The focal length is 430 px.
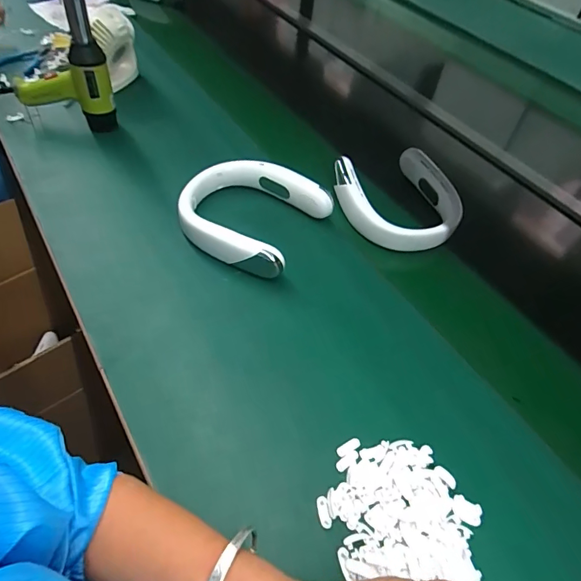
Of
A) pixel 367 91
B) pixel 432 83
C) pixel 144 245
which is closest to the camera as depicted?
pixel 144 245

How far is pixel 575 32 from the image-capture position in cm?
143.2

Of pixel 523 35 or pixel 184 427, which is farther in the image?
pixel 523 35

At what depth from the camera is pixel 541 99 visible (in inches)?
62.76

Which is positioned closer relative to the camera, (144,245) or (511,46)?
(144,245)

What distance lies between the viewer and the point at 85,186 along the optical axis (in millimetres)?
705

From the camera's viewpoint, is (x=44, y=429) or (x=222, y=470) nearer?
(x=44, y=429)

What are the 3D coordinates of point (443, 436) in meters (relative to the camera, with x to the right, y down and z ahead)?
(0.171, 0.163, 0.475)

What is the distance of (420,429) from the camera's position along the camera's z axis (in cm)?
48.0

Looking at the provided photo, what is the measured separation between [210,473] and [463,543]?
0.259m

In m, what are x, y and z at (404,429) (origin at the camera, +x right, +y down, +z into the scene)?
(0.128, 0.156, 0.479)

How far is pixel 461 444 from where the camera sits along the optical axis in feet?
1.541

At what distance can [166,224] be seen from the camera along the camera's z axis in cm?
63.3

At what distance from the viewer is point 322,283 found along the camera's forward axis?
62.0 centimetres

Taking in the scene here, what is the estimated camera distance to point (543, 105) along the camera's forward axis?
161.6 cm

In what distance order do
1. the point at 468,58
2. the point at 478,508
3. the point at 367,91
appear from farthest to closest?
the point at 367,91, the point at 468,58, the point at 478,508

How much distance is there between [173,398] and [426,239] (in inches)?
17.35

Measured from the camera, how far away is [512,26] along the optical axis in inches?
60.30

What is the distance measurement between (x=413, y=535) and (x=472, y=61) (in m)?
1.828

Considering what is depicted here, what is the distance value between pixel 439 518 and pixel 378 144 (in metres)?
1.944

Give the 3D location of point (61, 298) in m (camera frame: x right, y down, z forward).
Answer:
(-0.645, 0.024, 1.203)

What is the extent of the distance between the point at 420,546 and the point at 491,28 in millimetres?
1789

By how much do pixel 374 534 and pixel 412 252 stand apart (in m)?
0.424
